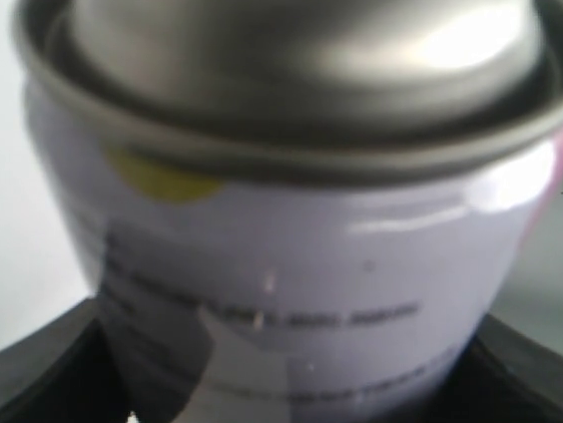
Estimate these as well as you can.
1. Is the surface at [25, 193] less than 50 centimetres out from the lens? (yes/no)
yes
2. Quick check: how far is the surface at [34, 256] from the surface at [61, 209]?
approx. 2.4 centimetres
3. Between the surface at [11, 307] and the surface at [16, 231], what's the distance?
approx. 3.2 centimetres
